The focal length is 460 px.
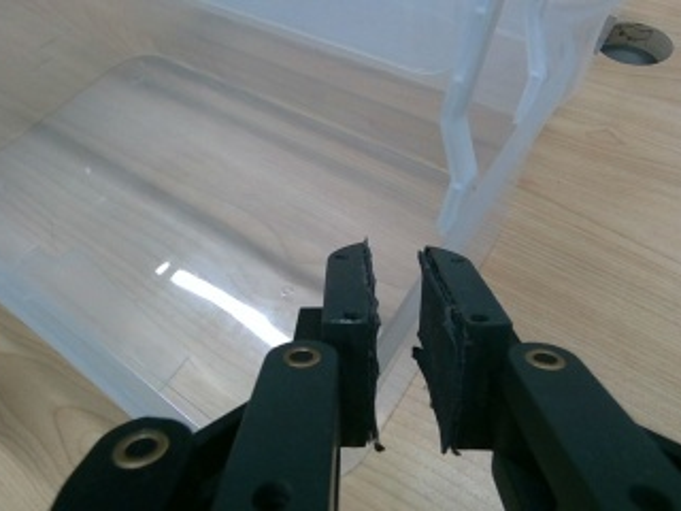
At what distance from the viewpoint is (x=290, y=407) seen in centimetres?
6.1

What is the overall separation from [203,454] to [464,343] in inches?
1.66

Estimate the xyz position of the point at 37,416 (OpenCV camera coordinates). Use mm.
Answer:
(-136, 72, 210)

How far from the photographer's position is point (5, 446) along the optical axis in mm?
204

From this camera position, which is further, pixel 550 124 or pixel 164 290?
pixel 550 124

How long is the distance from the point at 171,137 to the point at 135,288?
0.367ft

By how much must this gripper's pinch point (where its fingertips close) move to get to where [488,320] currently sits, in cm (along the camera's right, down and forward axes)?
(1.2, 0.4, -3.7)

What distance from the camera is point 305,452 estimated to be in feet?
0.175

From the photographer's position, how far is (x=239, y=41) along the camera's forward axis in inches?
14.02

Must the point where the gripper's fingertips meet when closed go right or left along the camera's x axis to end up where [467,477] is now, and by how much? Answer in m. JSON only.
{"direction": "right", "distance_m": 0.037}

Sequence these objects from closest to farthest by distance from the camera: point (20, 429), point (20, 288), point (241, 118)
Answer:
point (20, 429)
point (20, 288)
point (241, 118)

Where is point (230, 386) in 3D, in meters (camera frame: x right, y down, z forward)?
(-0.049, 0.059, 0.208)

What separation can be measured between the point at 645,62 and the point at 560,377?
0.327 metres

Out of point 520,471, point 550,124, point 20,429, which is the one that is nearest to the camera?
point 520,471

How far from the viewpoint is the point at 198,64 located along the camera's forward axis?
34.4cm

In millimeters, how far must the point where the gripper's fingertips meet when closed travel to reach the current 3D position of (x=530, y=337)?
124

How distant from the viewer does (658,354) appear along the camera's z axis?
196 mm

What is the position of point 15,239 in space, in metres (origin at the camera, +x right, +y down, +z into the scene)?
(-0.186, -0.009, 0.269)

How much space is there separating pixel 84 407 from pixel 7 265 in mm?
105

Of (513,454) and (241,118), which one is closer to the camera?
(513,454)

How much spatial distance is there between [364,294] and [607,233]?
7.79 inches

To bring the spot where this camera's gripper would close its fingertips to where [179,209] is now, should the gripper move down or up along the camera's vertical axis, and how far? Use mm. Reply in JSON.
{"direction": "up", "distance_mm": 33}

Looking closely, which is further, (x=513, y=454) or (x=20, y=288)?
(x=20, y=288)

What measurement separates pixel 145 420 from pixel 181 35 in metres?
0.378

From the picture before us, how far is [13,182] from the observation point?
29.6 centimetres

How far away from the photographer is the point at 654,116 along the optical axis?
0.273 metres

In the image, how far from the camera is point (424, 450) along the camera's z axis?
0.609ft
